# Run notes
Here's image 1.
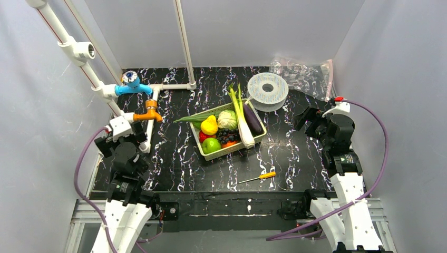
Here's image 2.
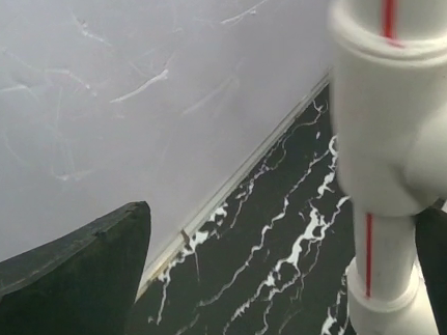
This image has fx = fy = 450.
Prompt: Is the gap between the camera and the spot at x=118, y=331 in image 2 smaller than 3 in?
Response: no

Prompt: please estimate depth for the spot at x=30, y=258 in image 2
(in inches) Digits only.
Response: 4.0

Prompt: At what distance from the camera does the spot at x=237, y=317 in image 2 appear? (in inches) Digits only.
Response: 15.5

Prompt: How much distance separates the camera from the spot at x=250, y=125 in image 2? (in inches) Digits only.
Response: 20.0

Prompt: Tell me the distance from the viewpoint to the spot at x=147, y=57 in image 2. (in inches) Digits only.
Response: 14.7

